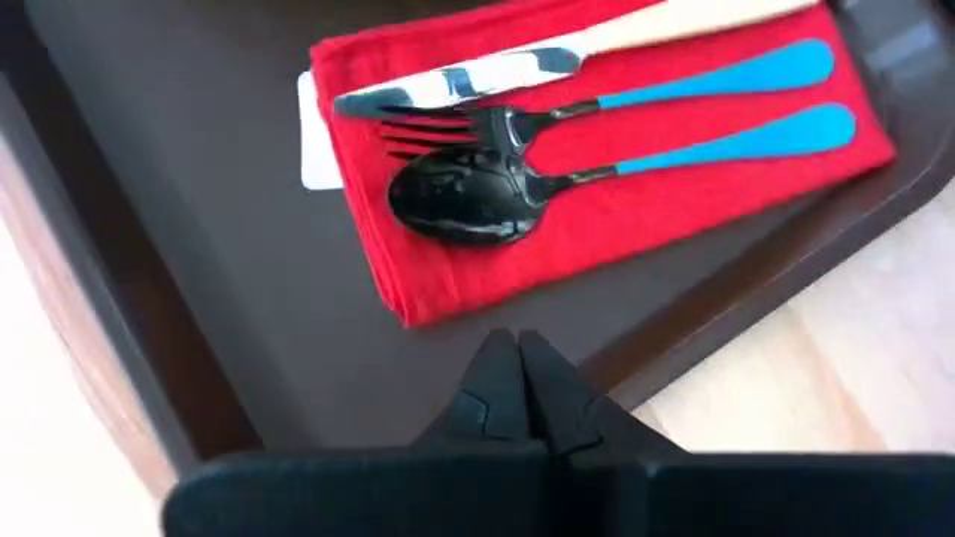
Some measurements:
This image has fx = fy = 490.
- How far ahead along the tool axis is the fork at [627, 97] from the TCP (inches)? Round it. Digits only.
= 5
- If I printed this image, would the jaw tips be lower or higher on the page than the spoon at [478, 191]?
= lower
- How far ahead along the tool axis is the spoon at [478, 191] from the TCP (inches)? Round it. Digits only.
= 4
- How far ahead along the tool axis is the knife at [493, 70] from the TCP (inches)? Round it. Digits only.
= 5
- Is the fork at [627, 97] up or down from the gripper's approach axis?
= up
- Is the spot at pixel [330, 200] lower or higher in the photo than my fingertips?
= higher
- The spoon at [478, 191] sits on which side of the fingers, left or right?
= left
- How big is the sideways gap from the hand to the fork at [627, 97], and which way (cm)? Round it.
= right 5
